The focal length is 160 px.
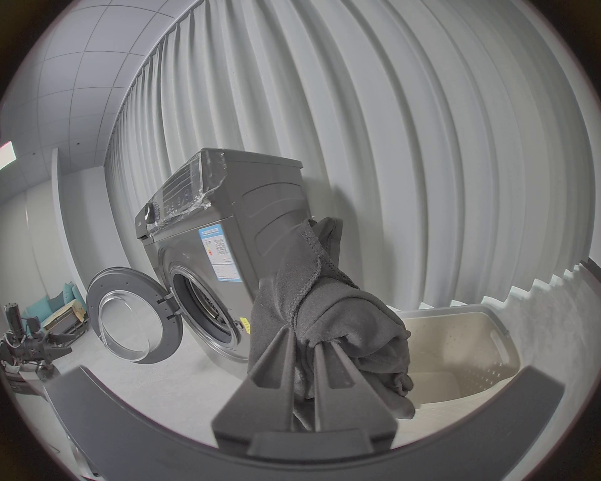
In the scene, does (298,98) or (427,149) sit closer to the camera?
(427,149)

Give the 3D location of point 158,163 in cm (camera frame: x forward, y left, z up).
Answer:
(104.3, 123.3, 65.8)

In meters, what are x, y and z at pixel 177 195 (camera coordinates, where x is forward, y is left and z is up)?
(0.267, 0.244, 0.087)

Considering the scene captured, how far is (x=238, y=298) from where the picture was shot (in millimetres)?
303

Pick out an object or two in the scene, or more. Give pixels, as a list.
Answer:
- basket [463,351]
- garment [325,313]

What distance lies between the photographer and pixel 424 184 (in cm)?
55.7

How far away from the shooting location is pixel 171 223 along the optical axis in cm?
31.2

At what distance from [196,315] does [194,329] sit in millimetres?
90

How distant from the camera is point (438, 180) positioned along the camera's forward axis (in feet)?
1.692

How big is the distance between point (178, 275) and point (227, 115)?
34.52 inches

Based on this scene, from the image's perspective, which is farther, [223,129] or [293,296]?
[223,129]

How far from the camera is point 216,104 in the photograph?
0.698 meters

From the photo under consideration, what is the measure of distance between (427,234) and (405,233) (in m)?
0.107

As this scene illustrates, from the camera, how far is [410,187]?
1.825ft

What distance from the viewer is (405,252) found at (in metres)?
0.674

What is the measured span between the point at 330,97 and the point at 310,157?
0.897 feet

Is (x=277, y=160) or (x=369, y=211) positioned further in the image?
(x=369, y=211)

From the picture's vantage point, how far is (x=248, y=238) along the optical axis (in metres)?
0.294
